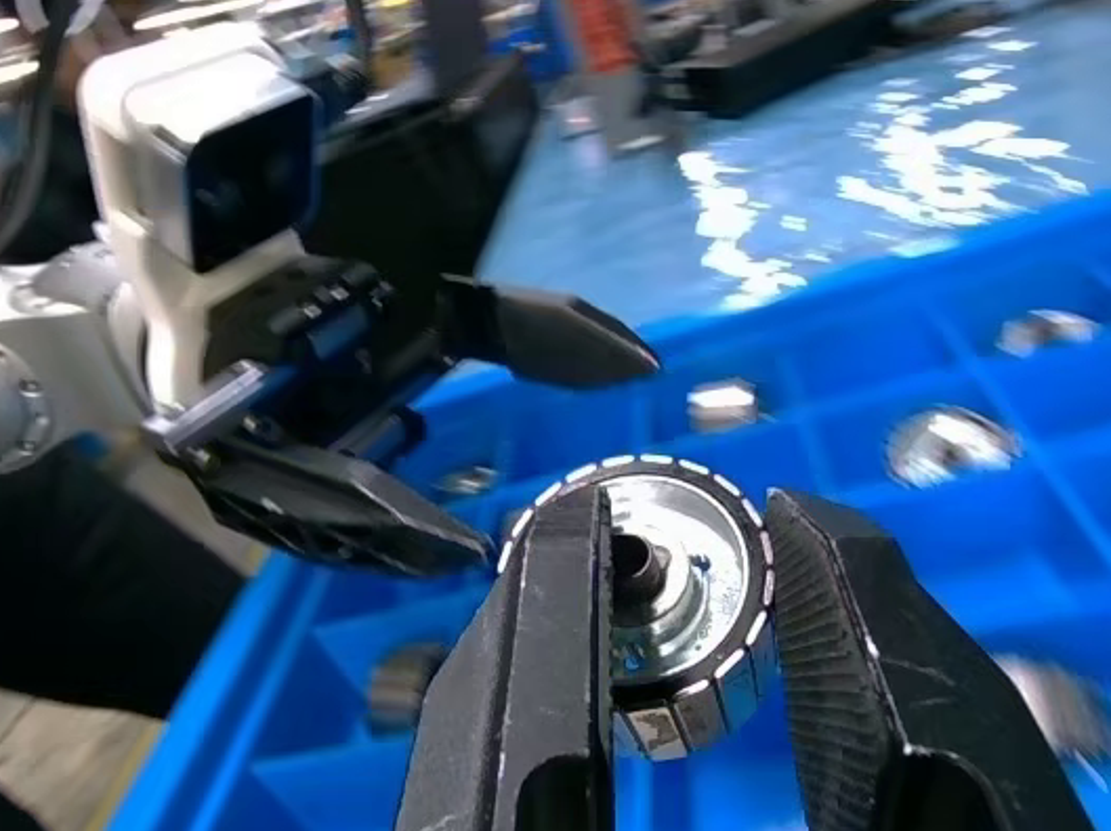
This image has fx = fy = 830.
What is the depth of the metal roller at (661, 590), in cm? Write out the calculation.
Real size ≈ 3.9 cm
Edges: (582, 467), (745, 719)
Size in pixels = √((745 − 582)² + (719 − 467)²) = 300 px
Distance = focal length × real size / size in pixels = 830 × 3.9 / 300 = 10.8 cm
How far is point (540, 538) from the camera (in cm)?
8.3
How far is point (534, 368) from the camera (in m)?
0.218
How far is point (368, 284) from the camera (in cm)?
21.3
